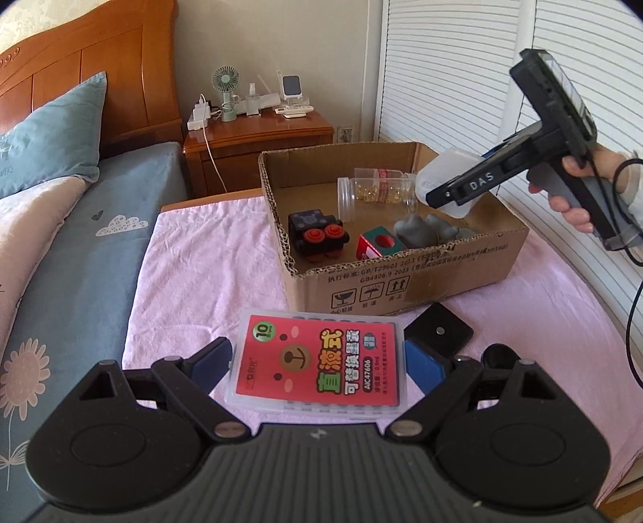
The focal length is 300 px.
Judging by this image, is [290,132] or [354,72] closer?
[290,132]

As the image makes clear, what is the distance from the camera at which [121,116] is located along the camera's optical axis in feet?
2.575

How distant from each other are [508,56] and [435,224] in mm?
609

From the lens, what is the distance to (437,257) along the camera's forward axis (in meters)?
0.234

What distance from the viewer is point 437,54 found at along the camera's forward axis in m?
0.728

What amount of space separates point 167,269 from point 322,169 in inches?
10.03

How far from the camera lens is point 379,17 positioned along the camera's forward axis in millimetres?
924

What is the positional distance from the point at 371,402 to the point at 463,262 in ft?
0.588

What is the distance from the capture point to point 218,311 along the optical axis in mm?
280

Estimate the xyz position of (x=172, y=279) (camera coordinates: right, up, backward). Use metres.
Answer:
(-0.165, -0.010, -0.311)

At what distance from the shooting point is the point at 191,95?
0.967 m

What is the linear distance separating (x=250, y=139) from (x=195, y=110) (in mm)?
282

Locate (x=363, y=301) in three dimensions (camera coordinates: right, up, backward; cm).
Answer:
(3.8, -2.7, -24.6)

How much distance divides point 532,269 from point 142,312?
0.471m

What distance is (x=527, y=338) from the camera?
0.817 ft

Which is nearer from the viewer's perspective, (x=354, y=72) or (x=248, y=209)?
(x=248, y=209)

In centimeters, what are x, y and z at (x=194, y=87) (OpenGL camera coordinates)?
(-48.8, 71.8, -95.1)

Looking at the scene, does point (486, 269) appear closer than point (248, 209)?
Yes

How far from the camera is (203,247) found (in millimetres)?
349

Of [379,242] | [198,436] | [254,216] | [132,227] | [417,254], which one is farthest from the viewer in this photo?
[132,227]

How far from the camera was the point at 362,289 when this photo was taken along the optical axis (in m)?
0.234

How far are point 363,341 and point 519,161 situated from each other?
0.547ft

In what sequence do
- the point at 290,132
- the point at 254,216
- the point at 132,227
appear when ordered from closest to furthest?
1. the point at 254,216
2. the point at 132,227
3. the point at 290,132
